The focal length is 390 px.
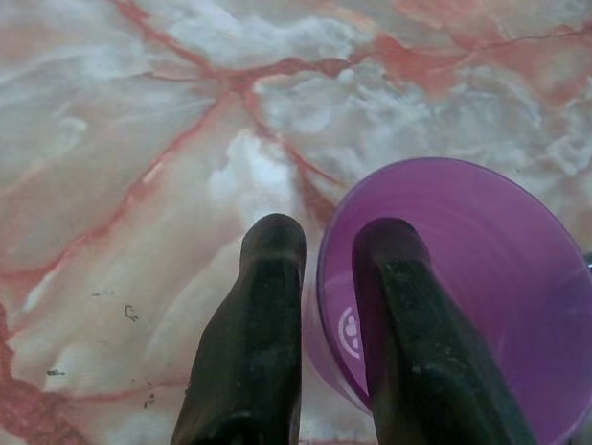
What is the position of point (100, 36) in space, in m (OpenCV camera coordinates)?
(-0.108, -0.102, 0.215)

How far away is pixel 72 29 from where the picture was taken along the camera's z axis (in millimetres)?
214

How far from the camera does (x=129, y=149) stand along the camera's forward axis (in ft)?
0.611

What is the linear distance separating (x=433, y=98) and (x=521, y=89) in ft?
0.231

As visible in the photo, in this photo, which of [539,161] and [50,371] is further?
[539,161]

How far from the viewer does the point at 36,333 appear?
146 mm

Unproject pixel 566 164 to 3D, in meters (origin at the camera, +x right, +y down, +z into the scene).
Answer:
(0.165, -0.035, 0.233)

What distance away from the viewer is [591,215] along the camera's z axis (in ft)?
0.717

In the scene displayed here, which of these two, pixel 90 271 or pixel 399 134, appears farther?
pixel 399 134

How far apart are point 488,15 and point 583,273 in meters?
0.257

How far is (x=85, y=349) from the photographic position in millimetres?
146

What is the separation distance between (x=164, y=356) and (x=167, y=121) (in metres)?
0.113

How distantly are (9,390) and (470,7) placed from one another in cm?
35.5

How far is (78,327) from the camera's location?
14.9 cm

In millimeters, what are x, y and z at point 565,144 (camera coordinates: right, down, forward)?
(170, -49, 241)

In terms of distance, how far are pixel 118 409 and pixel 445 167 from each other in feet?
0.459

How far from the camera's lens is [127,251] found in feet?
0.541

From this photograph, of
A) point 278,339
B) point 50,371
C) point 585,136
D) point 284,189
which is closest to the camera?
point 278,339

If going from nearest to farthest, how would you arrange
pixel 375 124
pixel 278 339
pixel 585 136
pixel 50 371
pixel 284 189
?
1. pixel 278 339
2. pixel 50 371
3. pixel 284 189
4. pixel 375 124
5. pixel 585 136

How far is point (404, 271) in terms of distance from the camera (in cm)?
7.4

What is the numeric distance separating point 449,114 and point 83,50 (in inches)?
8.26

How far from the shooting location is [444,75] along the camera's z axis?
24.9 centimetres

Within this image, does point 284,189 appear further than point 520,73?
No
